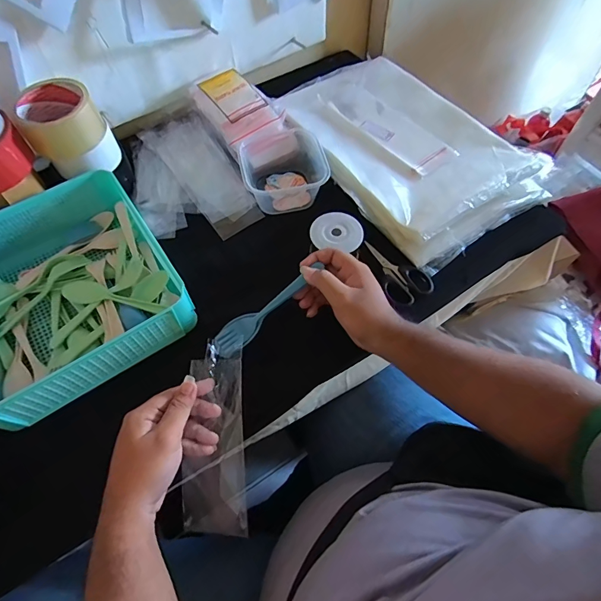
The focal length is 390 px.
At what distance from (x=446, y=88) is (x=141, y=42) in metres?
1.298

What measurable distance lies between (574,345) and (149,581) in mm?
1059

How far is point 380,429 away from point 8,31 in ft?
2.179

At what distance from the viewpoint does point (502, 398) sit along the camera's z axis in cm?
39.0

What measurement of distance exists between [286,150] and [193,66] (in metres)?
0.205

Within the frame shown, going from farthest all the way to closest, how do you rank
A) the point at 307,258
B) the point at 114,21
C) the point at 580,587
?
the point at 114,21, the point at 307,258, the point at 580,587

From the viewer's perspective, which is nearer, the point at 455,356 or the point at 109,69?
the point at 455,356

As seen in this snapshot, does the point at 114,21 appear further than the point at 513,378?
Yes

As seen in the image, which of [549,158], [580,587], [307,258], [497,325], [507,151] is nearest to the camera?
[580,587]

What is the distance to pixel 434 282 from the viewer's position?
51.0cm

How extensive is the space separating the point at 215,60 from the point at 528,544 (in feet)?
2.367

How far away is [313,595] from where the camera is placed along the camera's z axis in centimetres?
31.7

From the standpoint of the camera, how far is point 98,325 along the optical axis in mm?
474

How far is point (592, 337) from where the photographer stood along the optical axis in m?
1.013

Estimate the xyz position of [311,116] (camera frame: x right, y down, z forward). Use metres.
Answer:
(0.017, -0.290, 0.618)

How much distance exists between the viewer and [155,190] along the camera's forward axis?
596mm

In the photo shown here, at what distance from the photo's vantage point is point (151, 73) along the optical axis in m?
0.591

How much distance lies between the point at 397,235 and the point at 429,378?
0.201 m

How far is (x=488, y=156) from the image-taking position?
0.576 metres

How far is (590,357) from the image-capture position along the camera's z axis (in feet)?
3.244

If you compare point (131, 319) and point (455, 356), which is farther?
point (131, 319)

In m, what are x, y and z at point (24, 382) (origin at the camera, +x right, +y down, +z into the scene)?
(-0.317, 0.094, 0.440)

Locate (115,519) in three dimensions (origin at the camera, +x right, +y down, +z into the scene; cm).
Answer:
(-15.8, 18.7, 32.7)
